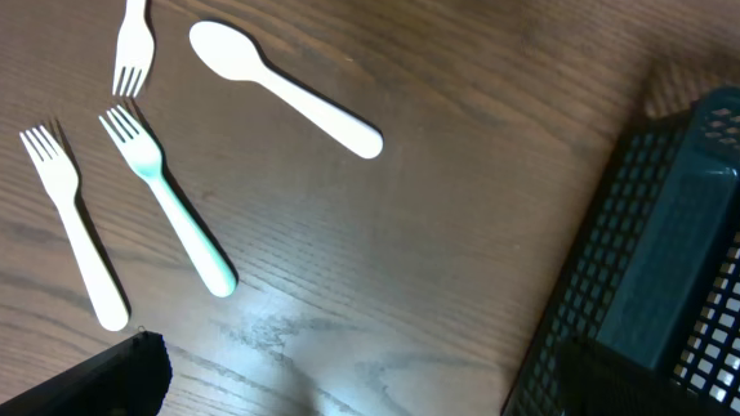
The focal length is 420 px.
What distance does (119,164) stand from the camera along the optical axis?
1.020ft

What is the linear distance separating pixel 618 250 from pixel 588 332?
0.06 m

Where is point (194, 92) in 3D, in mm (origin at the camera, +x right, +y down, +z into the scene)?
(-132, -87, 309)

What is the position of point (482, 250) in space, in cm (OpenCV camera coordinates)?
(8.8, 3.3, 33.2)

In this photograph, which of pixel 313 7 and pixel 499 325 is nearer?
pixel 313 7

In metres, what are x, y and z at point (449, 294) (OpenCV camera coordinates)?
(0.063, 0.068, 0.334)

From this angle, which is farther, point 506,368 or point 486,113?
point 506,368

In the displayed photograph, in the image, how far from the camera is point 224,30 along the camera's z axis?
0.30m

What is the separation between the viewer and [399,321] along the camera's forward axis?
1.097 feet

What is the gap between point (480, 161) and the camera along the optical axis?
32.5 cm

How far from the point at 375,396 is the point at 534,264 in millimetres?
166

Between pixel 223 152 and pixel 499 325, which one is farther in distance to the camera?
pixel 499 325

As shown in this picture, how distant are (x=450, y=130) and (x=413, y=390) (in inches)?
8.28

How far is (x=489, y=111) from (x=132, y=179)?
10.92 inches

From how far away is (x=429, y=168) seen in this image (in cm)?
32.4

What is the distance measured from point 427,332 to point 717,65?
0.30 m

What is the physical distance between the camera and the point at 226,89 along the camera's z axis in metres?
0.31

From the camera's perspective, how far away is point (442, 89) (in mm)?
318

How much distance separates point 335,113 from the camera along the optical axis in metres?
0.31

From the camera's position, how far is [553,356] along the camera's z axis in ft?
1.00

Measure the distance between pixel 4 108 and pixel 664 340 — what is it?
54.2cm
